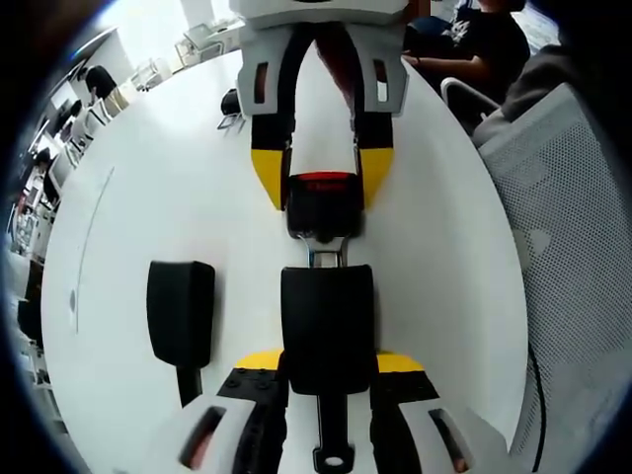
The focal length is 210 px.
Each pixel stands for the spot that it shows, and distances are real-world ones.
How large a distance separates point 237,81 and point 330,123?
4.69 inches

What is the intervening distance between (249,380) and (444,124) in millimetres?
299

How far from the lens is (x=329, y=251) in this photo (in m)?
0.14

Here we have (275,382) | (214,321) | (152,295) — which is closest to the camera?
(275,382)

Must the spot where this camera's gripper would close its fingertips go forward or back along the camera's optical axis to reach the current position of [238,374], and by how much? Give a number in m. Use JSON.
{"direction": "back", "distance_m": 0.042}

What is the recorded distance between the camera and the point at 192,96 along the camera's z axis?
0.24 metres

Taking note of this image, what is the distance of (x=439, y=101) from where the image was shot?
0.695 feet

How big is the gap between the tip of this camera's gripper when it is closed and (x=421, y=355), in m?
0.06

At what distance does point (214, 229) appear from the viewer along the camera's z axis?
15.1 cm

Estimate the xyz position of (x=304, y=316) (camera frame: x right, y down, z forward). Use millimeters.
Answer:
(-10, 31, 96)

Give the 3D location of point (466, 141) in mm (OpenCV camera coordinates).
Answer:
(169, -132, 183)

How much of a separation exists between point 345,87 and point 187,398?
25.2 centimetres

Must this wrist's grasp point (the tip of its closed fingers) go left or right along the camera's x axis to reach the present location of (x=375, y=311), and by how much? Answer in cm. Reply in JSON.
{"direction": "right", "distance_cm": 2.9}

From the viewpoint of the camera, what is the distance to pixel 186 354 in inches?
3.97

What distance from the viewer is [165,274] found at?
10.9cm

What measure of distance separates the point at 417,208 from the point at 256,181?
135 mm

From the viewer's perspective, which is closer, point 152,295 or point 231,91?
point 152,295

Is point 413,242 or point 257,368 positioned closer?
point 257,368

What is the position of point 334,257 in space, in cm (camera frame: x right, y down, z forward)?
(0.6, 0.4, 13.8)

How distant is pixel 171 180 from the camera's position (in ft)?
0.57

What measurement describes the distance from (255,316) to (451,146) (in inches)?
9.81

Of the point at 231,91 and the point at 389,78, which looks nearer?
the point at 389,78

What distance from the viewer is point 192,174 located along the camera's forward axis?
0.17 metres

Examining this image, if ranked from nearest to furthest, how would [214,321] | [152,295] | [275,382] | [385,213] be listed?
[275,382] → [152,295] → [214,321] → [385,213]

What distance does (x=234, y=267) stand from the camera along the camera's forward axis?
0.14m

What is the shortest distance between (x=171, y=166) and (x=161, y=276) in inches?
6.09

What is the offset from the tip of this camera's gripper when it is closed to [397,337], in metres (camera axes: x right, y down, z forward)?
(0.044, -0.002, 0.009)
